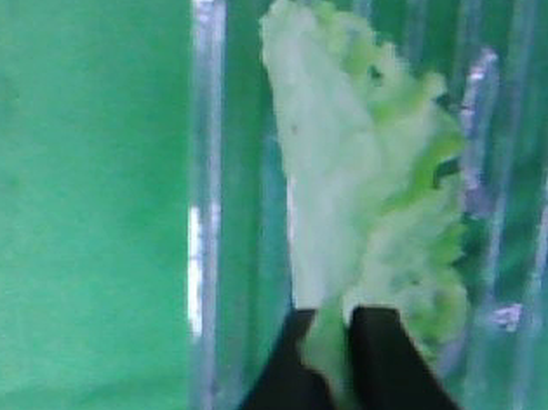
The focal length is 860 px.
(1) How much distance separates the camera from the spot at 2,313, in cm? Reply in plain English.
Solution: The estimated depth of the spot at 2,313 from the camera is 20.0 cm.
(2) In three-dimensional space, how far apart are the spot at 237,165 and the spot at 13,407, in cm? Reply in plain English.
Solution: The distance separating the spot at 237,165 and the spot at 13,407 is roughly 8.0 cm.
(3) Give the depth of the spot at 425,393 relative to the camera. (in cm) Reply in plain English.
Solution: From the lens, the spot at 425,393 is about 9.3 cm away.
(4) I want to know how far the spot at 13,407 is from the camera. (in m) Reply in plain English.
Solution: The spot at 13,407 has a depth from the camera of 0.210 m.
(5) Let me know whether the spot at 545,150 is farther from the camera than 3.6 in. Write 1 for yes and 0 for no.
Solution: 1
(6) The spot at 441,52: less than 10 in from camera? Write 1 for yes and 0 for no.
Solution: 1
